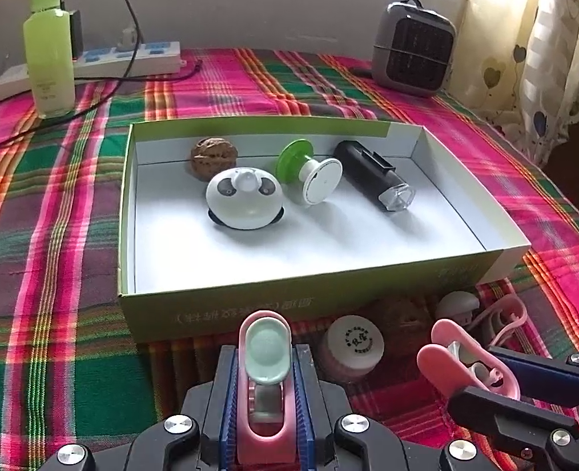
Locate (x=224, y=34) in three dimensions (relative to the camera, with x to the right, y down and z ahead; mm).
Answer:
(-107, -359, 543)

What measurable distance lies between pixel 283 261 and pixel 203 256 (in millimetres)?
43

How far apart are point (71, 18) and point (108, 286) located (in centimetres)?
36.8

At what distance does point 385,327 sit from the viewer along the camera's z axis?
5.87 inches

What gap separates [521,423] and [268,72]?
446 millimetres

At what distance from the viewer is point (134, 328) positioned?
13.2 cm

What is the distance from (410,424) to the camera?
0.137m

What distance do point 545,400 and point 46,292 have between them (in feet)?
0.803

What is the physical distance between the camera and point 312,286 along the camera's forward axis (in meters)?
0.145

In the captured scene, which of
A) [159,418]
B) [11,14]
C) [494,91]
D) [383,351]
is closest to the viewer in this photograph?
[159,418]

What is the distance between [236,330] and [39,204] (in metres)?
0.163

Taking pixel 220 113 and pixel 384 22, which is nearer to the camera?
pixel 220 113

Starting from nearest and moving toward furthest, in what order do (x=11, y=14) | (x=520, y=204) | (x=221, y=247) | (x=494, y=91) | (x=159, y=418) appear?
(x=159, y=418)
(x=221, y=247)
(x=520, y=204)
(x=11, y=14)
(x=494, y=91)

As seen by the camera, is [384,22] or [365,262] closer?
[365,262]

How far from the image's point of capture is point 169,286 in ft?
0.543

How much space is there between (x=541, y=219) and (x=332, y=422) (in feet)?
1.082

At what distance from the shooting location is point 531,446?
0.081 m

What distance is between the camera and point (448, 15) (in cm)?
62.0

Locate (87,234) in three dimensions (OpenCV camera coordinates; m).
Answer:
(-0.118, -0.003, 0.182)

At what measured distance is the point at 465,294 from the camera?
169 millimetres

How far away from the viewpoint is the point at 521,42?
566 mm

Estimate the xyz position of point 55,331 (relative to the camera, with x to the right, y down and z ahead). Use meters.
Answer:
(-0.112, 0.044, 0.137)

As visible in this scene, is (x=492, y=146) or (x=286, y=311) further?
(x=492, y=146)
